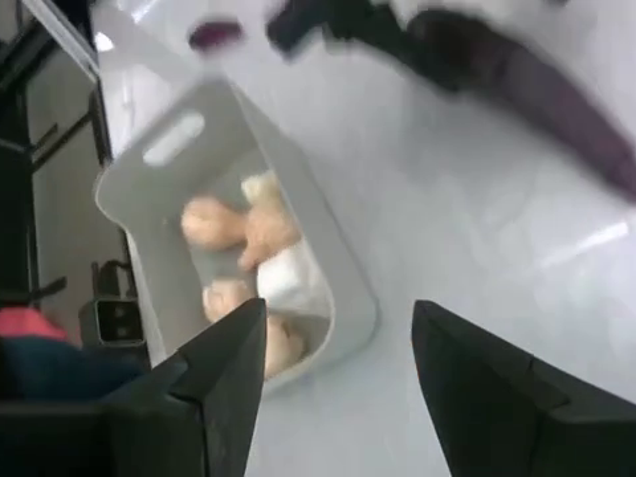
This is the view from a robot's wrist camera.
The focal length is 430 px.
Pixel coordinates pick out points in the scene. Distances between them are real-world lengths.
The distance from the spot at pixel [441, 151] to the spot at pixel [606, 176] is 92 mm.
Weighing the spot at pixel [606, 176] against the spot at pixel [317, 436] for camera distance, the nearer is the spot at pixel [606, 176].
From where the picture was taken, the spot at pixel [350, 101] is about 321 mm away.
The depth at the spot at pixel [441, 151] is 279 mm.
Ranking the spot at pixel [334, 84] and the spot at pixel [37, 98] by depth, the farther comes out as the spot at pixel [37, 98].
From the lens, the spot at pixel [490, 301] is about 249 mm away.
